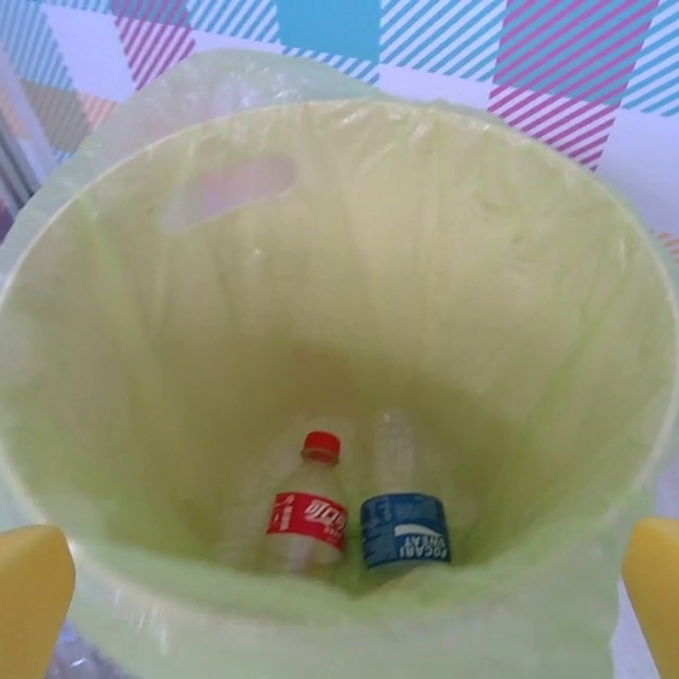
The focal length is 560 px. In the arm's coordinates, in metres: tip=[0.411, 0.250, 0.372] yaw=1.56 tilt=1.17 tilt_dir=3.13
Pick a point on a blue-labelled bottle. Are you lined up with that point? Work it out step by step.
Blue-labelled bottle: at (405, 524)
Where the gripper would land if it went straight down: (346, 632)
Gap right in the picture ≈ 0.042 m
Gap up in the picture ≈ 0.118 m
Picture right, in the arm's axes = (cos(yaw), sin(yaw)) = (cos(1.56), sin(1.56)) = (0.011, 1.000)
Picture up, in the arm's axes = (-sin(yaw), cos(yaw)) = (-1.000, 0.011)
Move = gap right × picture right + gap up × picture up = 0.042 × (0.011, 1.000) + 0.118 × (-1.000, 0.011) = (-0.118, 0.043) m
Target = tip + move = (0.411, 0.250) + (-0.118, 0.043) = (0.293, 0.293) m
Length of the move = √((-0.118)² + 0.043²) = 0.126 m
Lined up (within 0.02 m)? 0.126 ≥ 0.02, so no
